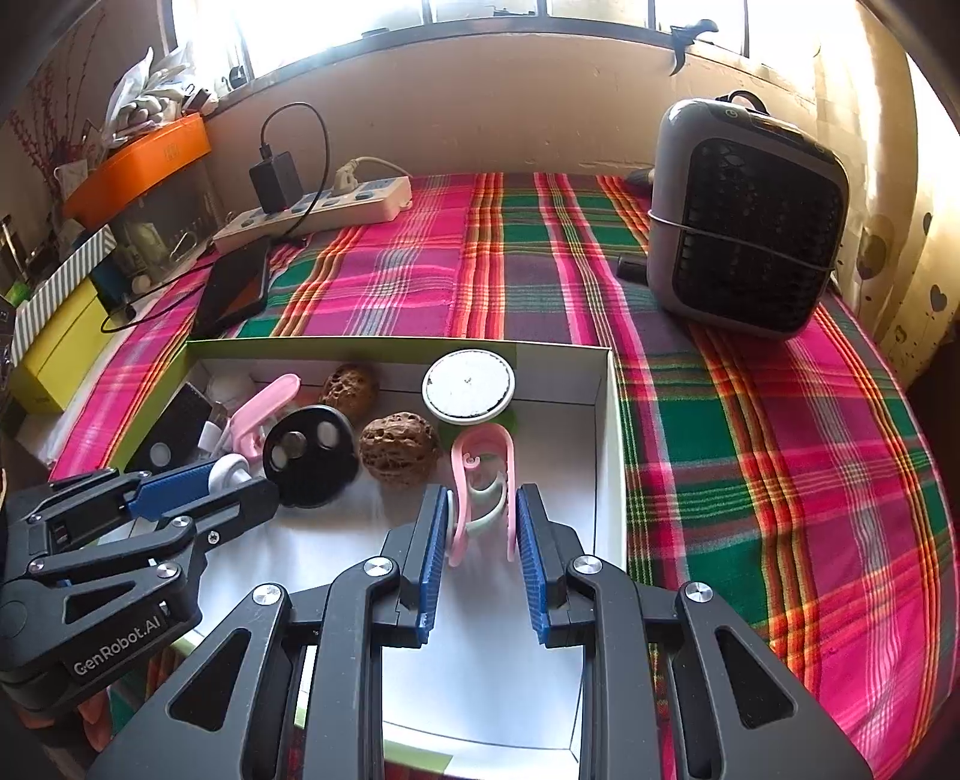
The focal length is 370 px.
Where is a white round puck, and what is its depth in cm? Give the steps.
Pixel: (467, 384)
Edges: (421, 397), (514, 378)
Apparent size = √((514 − 421)² + (397 − 378)²) = 95 px
Actual size ≈ 3.4 cm
Depth = focal length × actual size / apparent size = 370 × 3.4 / 95 = 13.2 cm
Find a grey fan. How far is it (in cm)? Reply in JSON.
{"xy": [747, 215], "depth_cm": 12.7}
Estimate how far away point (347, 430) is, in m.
0.137
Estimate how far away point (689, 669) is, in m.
0.048
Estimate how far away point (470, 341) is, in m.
0.145
